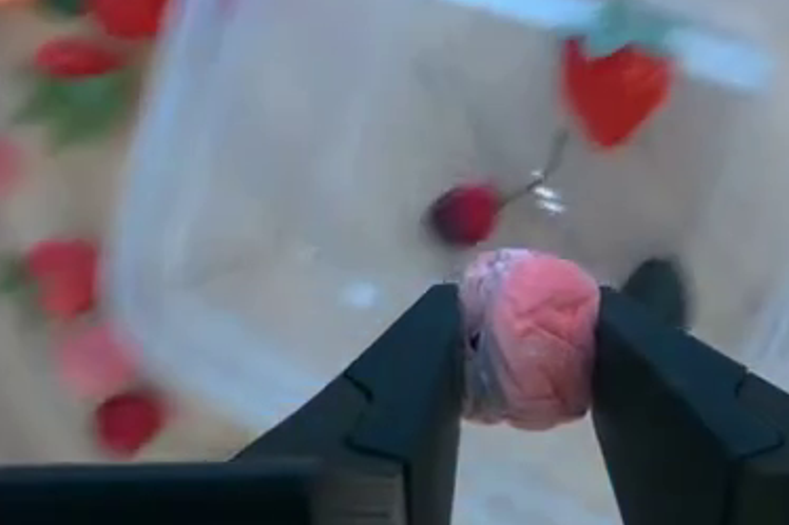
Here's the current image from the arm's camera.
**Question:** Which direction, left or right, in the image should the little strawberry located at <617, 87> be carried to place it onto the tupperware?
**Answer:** Left

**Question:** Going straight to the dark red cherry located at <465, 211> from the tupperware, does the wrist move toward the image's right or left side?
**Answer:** Right

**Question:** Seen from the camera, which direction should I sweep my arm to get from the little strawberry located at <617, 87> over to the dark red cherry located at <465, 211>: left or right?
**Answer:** Left

